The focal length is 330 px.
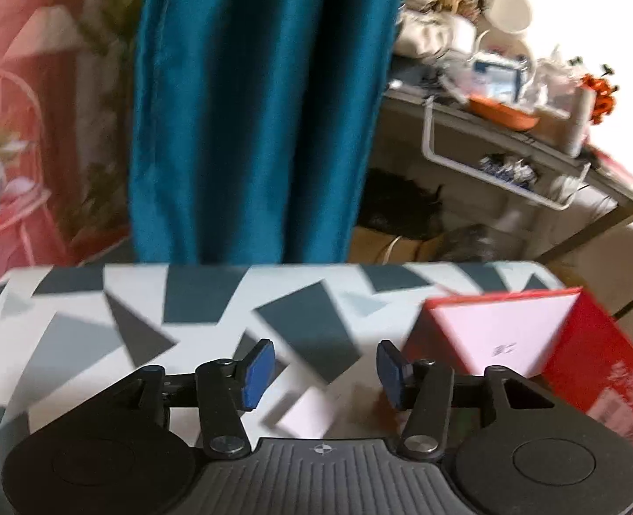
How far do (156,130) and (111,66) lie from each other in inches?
26.18

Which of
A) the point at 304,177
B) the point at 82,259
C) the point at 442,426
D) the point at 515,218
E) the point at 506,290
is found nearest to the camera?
the point at 442,426

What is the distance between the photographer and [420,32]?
0.52m

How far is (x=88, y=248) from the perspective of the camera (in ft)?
2.65

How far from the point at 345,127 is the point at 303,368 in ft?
0.98

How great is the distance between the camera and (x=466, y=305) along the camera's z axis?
221 mm

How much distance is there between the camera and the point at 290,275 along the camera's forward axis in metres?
0.44

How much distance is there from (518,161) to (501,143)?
87 mm

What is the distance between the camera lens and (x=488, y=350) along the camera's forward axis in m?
0.25

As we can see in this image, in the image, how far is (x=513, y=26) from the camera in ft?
2.28

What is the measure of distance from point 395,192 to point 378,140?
0.29m

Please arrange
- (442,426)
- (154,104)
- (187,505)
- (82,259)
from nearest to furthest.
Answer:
1. (187,505)
2. (442,426)
3. (154,104)
4. (82,259)

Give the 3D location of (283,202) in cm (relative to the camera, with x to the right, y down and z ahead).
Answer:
(-4.2, -7.1, 42.4)

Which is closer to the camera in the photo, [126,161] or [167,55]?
[167,55]

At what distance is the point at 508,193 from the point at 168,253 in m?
1.12

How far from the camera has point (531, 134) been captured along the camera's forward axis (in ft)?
1.83

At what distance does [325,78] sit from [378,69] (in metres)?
0.07

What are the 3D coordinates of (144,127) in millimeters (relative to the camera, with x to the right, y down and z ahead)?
(-178, -136, 291)

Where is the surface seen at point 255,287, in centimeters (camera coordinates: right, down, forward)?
(-7.5, 3.6, 40.0)

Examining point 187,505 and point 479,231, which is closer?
point 187,505

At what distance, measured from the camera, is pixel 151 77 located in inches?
10.36

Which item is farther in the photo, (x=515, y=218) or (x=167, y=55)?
(x=515, y=218)

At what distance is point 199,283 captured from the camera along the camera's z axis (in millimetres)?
389
